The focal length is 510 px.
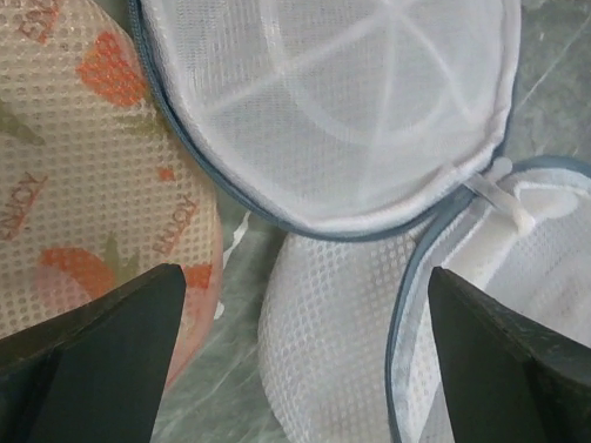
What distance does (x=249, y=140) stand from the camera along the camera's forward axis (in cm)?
16.3

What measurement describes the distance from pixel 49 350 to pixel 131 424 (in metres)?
0.037

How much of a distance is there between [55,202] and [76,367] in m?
0.073

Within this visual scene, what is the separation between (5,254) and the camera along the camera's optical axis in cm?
14.9

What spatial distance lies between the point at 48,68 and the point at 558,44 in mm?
329

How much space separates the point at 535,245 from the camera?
248 mm

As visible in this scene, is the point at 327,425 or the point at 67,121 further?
the point at 327,425

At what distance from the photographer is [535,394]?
73 mm

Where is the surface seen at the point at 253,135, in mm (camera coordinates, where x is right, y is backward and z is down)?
(-13, -163, -27)

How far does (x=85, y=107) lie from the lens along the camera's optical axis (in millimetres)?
138

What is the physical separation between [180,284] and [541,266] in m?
0.189

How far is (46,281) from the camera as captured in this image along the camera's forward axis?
16.0 cm

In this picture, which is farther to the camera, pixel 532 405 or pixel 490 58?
pixel 490 58

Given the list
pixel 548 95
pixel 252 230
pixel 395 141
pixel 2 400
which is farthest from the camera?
pixel 548 95

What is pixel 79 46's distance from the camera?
12.9 cm

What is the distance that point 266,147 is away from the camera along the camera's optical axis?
16.6cm

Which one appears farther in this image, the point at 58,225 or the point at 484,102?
the point at 484,102

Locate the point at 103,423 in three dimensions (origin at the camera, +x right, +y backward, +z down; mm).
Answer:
(-37, -101, 39)

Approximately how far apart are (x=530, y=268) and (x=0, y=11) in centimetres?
24.2

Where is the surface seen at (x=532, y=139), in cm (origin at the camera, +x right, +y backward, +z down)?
(18.0, -37.2, -6.2)

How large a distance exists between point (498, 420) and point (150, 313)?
0.082 meters

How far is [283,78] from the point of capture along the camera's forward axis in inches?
6.46

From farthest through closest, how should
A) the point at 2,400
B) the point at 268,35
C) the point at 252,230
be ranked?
the point at 252,230 → the point at 268,35 → the point at 2,400
